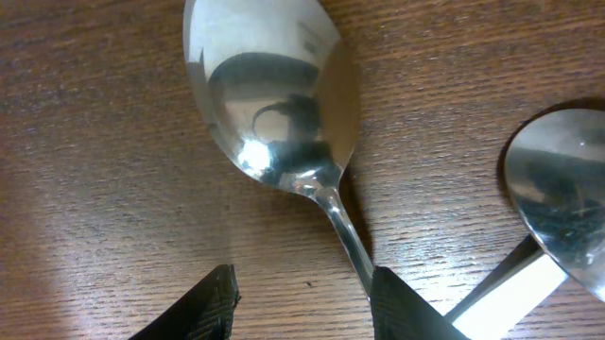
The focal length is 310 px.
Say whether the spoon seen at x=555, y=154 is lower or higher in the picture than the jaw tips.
Higher
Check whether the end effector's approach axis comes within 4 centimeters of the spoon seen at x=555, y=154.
No
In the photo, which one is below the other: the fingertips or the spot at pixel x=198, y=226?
The fingertips
